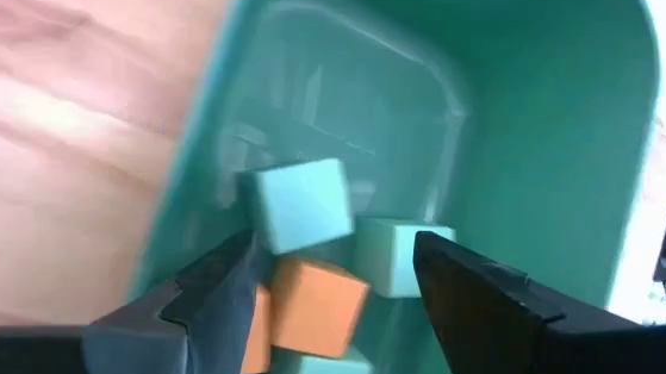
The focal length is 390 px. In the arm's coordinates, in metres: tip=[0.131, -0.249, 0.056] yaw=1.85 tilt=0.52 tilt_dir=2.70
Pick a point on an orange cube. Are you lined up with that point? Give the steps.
Orange cube: at (305, 310)
Where the gripper would land: (301, 232)
Offset right in the image ≈ 0.003 m
Offset up in the image ≈ -0.029 m
Image right, in the arm's axes = (cos(yaw), sin(yaw)) = (cos(1.85), sin(1.85)) = (-0.276, 0.961)
Image up, in the arm's axes = (-sin(yaw), cos(yaw)) = (-0.961, -0.276)
Move = offset right × image right + offset up × image up = 0.003 × (-0.276, 0.961) + (-0.029) × (-0.961, -0.276) = (0.027, 0.011) m
Goal = tip + move = (0.131, -0.249) + (0.027, 0.011) = (0.158, -0.238) m
Distance to move = √(0.027² + 0.011²) = 0.029 m
Lined up (within 0.02 m)? 0.029 ≥ 0.02, so no
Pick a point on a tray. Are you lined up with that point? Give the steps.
Tray: at (537, 142)
Where the gripper would land: (301, 232)
Offset right in the image ≈ 0.102 m
Offset up in the image ≈ 0.036 m
Image right, in the arm's axes = (cos(yaw), sin(yaw)) = (cos(1.85), sin(1.85)) = (-0.276, 0.961)
Image up, in the arm's axes = (-sin(yaw), cos(yaw)) = (-0.961, -0.276)
Move = offset right × image right + offset up × image up = 0.102 × (-0.276, 0.961) + 0.036 × (-0.961, -0.276) = (-0.063, 0.088) m
Goal = tip + move = (0.131, -0.249) + (-0.063, 0.088) = (0.068, -0.161) m
Distance to move = √((-0.063)² + 0.088²) = 0.108 m
Lined up (within 0.02 m)? 0.108 ≥ 0.02, so no
